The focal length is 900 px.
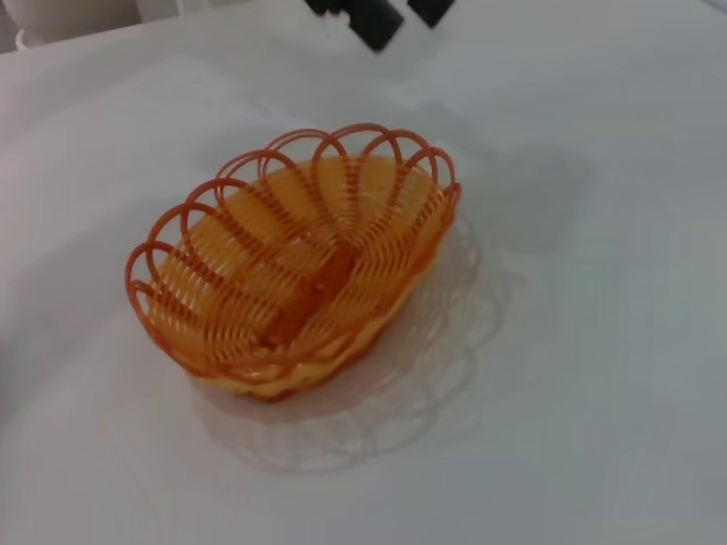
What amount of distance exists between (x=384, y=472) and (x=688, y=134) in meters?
0.291

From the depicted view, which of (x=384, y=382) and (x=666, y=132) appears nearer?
(x=384, y=382)

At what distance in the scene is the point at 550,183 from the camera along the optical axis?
0.490 m

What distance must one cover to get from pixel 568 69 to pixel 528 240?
0.643ft

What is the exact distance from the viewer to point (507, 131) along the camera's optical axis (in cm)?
54.1

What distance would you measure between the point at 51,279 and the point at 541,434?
264 mm

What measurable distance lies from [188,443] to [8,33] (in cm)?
214.7

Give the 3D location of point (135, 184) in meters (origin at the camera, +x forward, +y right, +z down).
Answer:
(0.539, -0.132, -0.051)

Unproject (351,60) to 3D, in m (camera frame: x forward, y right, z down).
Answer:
(0.653, -0.008, -0.151)

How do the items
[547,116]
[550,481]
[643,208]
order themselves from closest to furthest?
[550,481] → [643,208] → [547,116]

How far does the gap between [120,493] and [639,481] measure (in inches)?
7.60

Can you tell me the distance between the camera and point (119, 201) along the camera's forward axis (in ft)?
1.724

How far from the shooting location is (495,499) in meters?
0.324

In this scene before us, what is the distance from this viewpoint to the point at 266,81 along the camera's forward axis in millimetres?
636

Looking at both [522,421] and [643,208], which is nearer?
[522,421]

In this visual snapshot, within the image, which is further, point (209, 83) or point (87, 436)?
point (209, 83)

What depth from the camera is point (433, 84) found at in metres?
0.605

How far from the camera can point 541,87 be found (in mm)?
582

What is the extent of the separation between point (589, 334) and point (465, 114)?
0.720ft

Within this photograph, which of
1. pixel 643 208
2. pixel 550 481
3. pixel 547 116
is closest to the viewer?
pixel 550 481

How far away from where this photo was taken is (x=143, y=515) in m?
0.338

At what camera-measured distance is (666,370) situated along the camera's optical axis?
364mm

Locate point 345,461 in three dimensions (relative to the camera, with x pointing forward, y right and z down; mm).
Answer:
(347, -7, 73)
